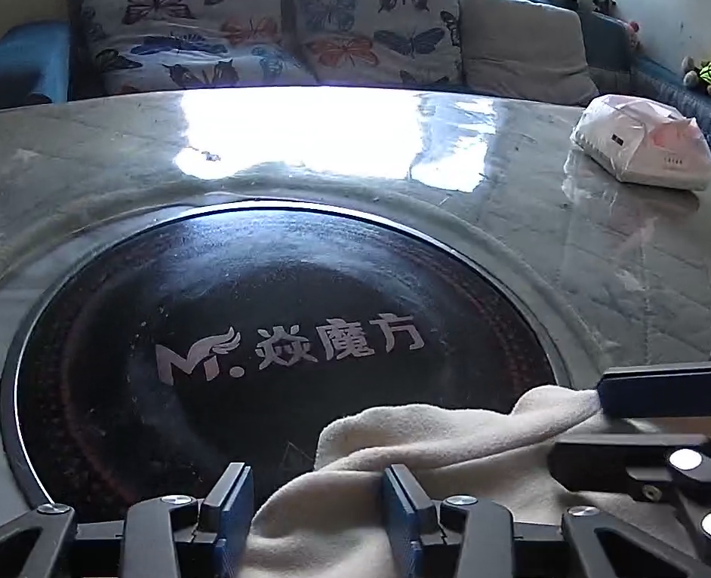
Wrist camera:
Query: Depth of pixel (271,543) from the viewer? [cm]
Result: 13.6 centimeters.
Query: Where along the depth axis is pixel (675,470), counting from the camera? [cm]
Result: 11.9 centimeters.
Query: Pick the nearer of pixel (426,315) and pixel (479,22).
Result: Pixel (426,315).
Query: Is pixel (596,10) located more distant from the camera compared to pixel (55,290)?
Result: Yes.
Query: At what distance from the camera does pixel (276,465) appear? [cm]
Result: 18.3 centimeters.
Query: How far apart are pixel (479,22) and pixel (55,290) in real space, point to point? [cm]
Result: 202.3 centimeters.
